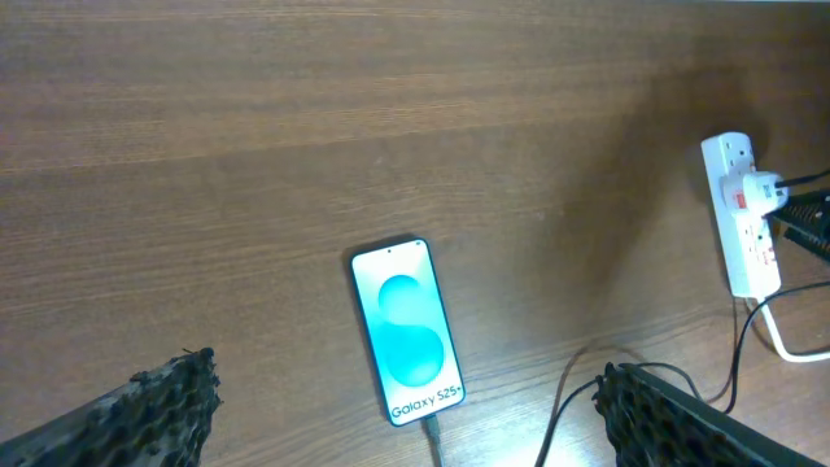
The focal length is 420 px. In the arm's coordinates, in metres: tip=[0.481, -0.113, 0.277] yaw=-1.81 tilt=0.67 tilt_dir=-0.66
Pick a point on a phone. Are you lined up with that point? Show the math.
Phone: pixel (396, 283)
Going straight down, the gripper lands at: (310, 320)
Gap right in the image ≈ 0.073 m
Gap up in the image ≈ 0.033 m
Image right, in the arm's axes = (cos(yaw), sin(yaw)) = (cos(-1.81), sin(-1.81)) = (-0.237, -0.972)
Image up, in the arm's axes = (-sin(yaw), cos(yaw)) = (0.972, -0.237)
Move = gap right * image right + gap up * image up = 0.073 * (-0.237, -0.972) + 0.033 * (0.972, -0.237) = (0.015, -0.079) m
New position = tip + move = (0.481, -0.113) + (0.015, -0.079) = (0.496, -0.192) m
Distance to move = sqrt(0.015^2 + (-0.079)^2) = 0.080 m
Lined up (within 0.02 m)? 0.080 >= 0.02, so no
